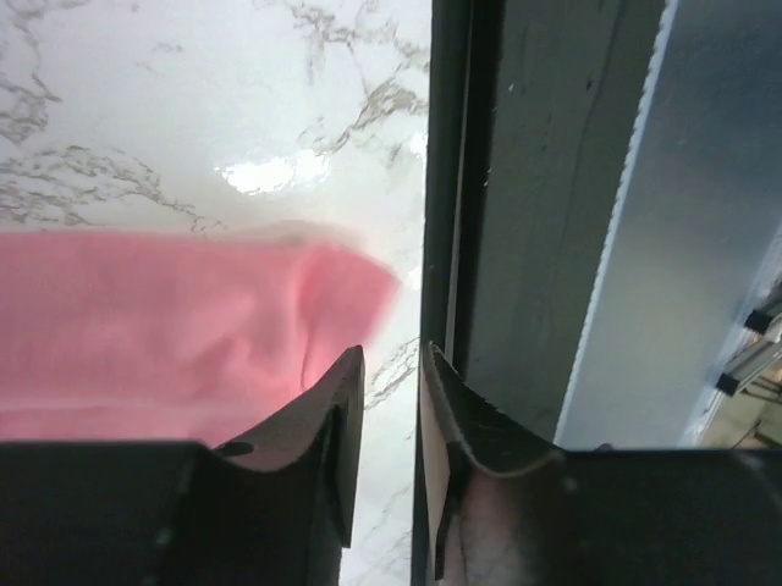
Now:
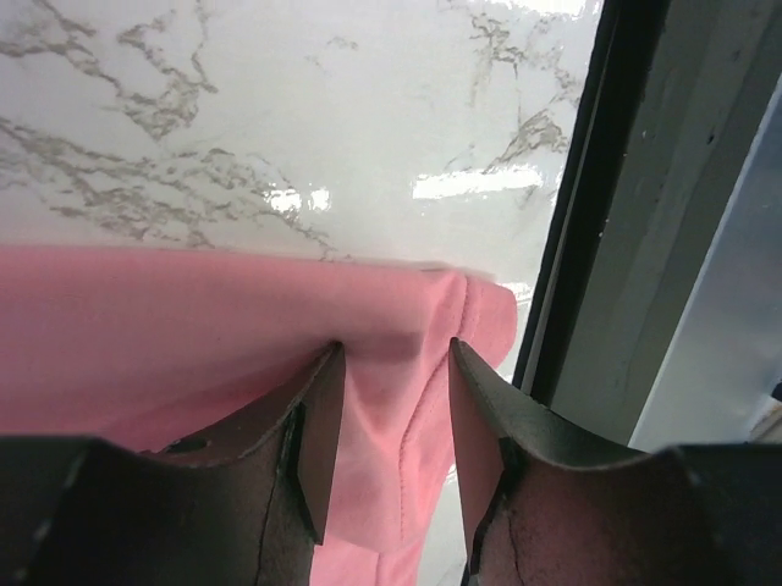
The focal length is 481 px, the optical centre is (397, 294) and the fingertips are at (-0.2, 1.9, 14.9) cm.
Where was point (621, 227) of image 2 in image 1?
[508, 176]
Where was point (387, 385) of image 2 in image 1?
[272, 337]
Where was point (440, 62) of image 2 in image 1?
[269, 52]
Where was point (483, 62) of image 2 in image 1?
[313, 46]
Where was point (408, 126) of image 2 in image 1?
[250, 109]
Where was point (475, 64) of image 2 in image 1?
[306, 48]
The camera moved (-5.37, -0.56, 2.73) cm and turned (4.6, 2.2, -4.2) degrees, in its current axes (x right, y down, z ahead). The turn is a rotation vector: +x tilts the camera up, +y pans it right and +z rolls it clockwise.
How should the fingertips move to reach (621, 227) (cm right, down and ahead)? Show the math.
Match in image 1: (508, 176)
Lens distortion: small
Corrected for the turn = (508, 176) rotated by (-4.6, -2.2, 4.2) degrees = (494, 225)
Disparity in x = 494 - 621 = -127 px
Pixels from centre = 494 - 397 = 97 px
Depth = (focal length × move right - pixels from centre × move ahead) / disparity = (481 × (-5.37) - 97 × 2.73) / (-127) = (-2582.97 - 264.81) / (-127) = -2847.78 / (-127) = 22.4 cm
Right of the camera = (x - centre x) × depth / focal length = (621 - 397) × 22.4 / 481 = 10.4 cm
Down from the camera = (y - centre y) × depth / focal length = (227 - 294) × 22.4 / 481 = -3.1 cm
Offset = (right, down, depth) - fingertips = (10.4, -3.1, 22.4) - (-0.2, 1.9, 14.9) = (10.6, -5.0, 7.5) cm
If I closed now, would that point be between the fingertips? no
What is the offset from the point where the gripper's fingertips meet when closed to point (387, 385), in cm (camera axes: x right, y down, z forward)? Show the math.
Match in image 1: (272, 337)
Lens distortion: small
Corrected for the turn = (272, 337) rotated by (-4.6, -2.2, 4.2) degrees = (246, 367)
Disparity in x = 246 - 387 = -141 px
Pixels from centre = 246 - 397 = -151 px
Depth = (focal length × move right - pixels from centre × move ahead) / disparity = (481 × (-5.37) - (-151) × 2.73) / (-141) = (-2582.97 - (-412.23)) / (-141) = -2170.74 / (-141) = 15.4 cm
Right of the camera = (x - centre x) × depth / focal length = (387 - 397) × 15.4 / 481 = -0.3 cm
Down from the camera = (y - centre y) × depth / focal length = (385 - 294) × 15.4 / 481 = 2.9 cm
Offset = (right, down, depth) - fingertips = (-0.3, 2.9, 15.4) - (-0.2, 1.9, 14.9) = (-0.1, 1.0, 0.5) cm
If I closed now, would that point be between the fingertips? maybe
